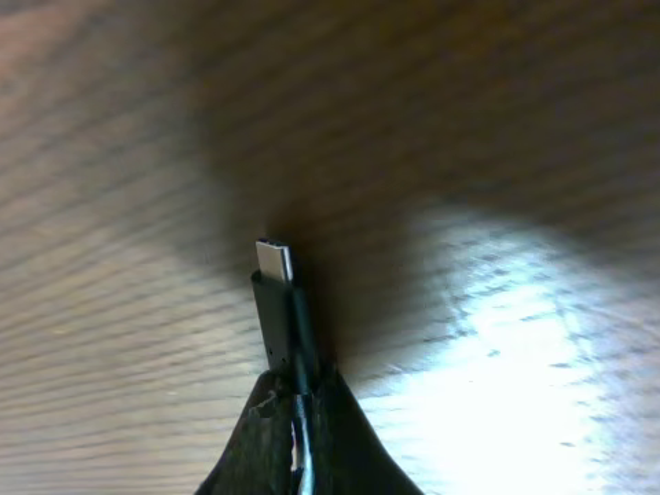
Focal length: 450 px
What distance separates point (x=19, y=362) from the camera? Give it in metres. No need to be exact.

0.11 metres

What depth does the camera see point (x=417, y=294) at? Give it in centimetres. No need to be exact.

8 centimetres

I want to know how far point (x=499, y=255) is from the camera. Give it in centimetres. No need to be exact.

8 centimetres

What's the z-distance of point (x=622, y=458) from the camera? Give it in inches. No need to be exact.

4 inches

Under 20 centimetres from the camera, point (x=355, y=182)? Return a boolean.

true

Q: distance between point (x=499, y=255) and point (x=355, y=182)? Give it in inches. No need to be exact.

1 inch

